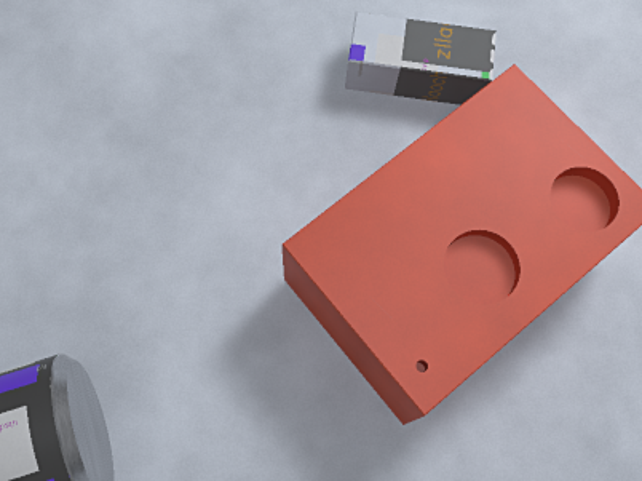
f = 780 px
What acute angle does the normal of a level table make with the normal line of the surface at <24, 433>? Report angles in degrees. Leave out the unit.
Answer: 3
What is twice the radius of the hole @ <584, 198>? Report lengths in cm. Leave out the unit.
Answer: 3
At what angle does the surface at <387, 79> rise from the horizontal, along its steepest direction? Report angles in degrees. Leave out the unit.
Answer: 90
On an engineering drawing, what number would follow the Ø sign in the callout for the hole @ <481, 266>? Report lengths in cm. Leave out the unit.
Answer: 3
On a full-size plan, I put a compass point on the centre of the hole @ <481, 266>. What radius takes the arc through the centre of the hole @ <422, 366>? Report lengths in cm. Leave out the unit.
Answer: 5
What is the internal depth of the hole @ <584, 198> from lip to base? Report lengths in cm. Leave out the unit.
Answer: 1
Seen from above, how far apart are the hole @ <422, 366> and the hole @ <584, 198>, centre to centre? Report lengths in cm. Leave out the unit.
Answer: 10
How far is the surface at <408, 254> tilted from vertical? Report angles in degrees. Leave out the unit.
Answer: 90
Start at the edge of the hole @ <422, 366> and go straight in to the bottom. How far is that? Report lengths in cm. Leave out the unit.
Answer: 1
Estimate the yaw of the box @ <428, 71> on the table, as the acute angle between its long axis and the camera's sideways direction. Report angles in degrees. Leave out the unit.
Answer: 8
